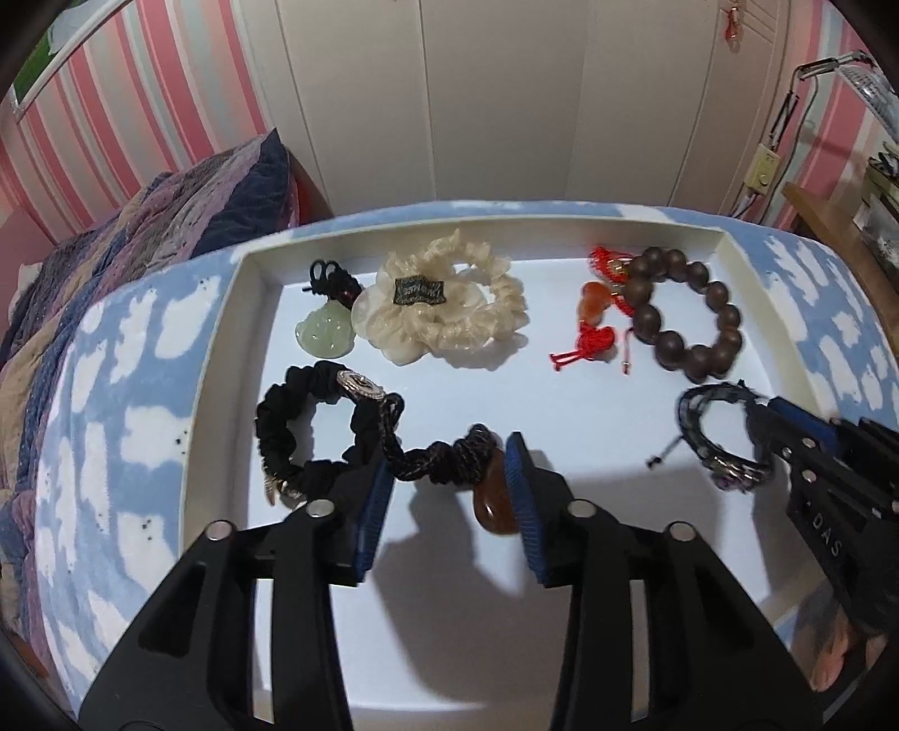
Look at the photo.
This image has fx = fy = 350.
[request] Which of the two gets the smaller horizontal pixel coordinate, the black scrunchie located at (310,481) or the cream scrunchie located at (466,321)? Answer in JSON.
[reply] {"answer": "the black scrunchie"}
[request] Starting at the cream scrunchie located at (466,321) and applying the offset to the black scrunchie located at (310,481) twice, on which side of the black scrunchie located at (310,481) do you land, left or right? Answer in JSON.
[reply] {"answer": "left"}
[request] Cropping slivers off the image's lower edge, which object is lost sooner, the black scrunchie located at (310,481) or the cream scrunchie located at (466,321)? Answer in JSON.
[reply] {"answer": "the black scrunchie"}
